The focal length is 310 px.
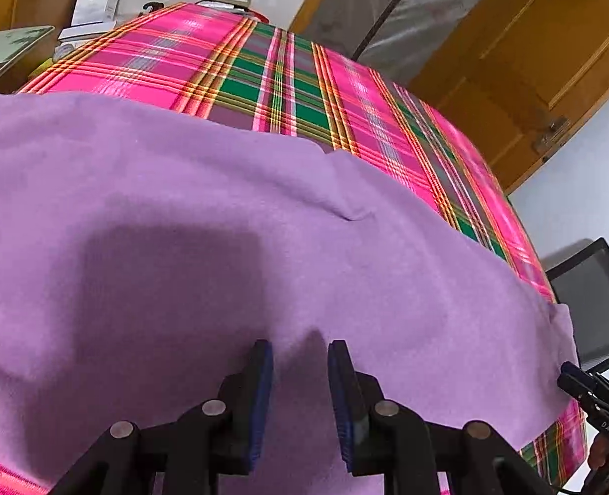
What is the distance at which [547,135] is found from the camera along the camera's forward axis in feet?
2.508

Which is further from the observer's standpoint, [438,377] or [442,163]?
[442,163]

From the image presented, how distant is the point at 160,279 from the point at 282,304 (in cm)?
5.5

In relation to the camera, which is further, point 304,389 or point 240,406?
point 304,389

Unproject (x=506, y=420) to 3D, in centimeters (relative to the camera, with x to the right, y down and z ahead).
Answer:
(14.7, 12.1, 15.9)

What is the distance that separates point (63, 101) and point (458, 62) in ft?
5.600

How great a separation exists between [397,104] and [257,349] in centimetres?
51.2

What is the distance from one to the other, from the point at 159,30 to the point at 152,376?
1.320 feet

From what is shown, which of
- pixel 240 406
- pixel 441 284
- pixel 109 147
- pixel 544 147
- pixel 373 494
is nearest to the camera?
pixel 240 406

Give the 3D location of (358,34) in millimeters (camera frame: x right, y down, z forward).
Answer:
(294, -1167, 1358)

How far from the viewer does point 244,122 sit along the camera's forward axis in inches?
9.09

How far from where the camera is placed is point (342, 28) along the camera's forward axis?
4.350ft

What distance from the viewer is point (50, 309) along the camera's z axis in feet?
0.283

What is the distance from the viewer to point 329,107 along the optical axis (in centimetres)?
32.9

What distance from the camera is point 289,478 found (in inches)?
3.72

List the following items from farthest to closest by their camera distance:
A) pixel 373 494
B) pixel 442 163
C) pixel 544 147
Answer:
pixel 544 147 → pixel 442 163 → pixel 373 494

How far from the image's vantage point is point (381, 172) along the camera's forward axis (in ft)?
0.781

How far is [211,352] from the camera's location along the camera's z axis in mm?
112

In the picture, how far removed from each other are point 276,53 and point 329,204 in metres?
0.328

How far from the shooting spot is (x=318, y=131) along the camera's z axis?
27.7 cm

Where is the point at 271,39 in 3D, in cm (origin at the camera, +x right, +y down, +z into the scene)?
(-5.3, -34.5, 42.1)

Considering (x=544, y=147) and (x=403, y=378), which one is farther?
(x=544, y=147)

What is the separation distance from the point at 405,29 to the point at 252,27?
4.510ft
